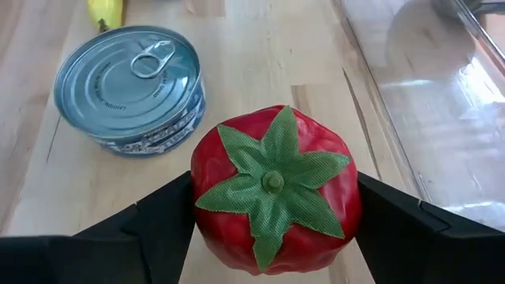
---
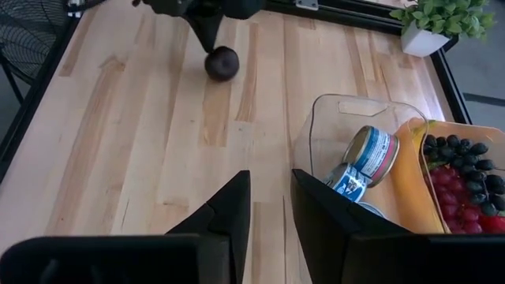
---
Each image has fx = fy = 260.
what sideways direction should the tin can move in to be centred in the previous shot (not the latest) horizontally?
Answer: right
